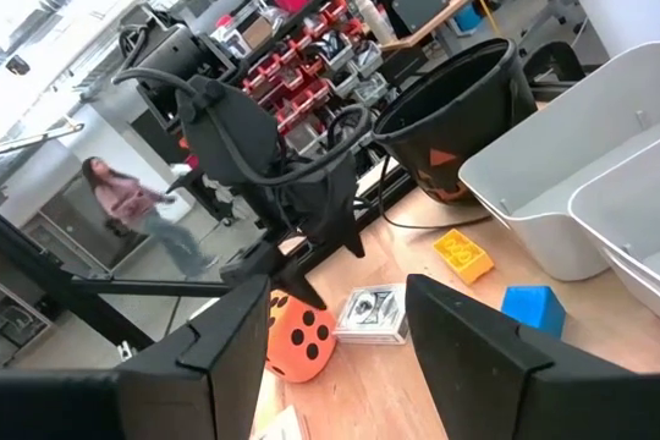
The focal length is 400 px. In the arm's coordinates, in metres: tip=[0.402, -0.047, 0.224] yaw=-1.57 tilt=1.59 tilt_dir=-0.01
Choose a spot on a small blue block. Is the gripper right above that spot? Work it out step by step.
Small blue block: at (532, 306)
Where the gripper would land: below the picture
Error right in the picture ≈ 0.062 m
Error up in the picture ≈ 0.153 m
Picture right, in the arm's axes = (cos(yaw), sin(yaw)) = (cos(-1.57), sin(-1.57)) = (0.001, -1.000)
Picture up, in the arm's axes = (-sin(yaw), cos(yaw)) = (1.000, 0.001)
Move = error right · picture right + error up · picture up = 0.062 · (0.001, -1.000) + 0.153 · (1.000, 0.001) = (0.153, -0.062) m
Target = tip + move = (0.402, -0.047) + (0.153, -0.062) = (0.555, -0.109) m
Length of the move = √(0.153² + (-0.062)²) = 0.165 m
Lined up (within 0.02 m)? 0.165 ≥ 0.02, so no
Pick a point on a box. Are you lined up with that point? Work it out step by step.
Box: at (372, 319)
Where the gripper would land: below the picture
Error right in the picture ≈ -0.063 m
Error up in the picture ≈ 0.264 m
Picture right, in the arm's axes = (cos(yaw), sin(yaw)) = (cos(-1.57), sin(-1.57)) = (0.001, -1.000)
Picture up, in the arm's axes = (-sin(yaw), cos(yaw)) = (1.000, 0.001)
Move = error right · picture right + error up · picture up = -0.063 · (0.001, -1.000) + 0.264 · (1.000, 0.001) = (0.264, 0.063) m
Target = tip + move = (0.402, -0.047) + (0.264, 0.063) = (0.666, 0.016) m
Length of the move = √(0.264² + 0.063²) = 0.271 m
Lined up (within 0.02 m)? 0.271 ≥ 0.02, so no
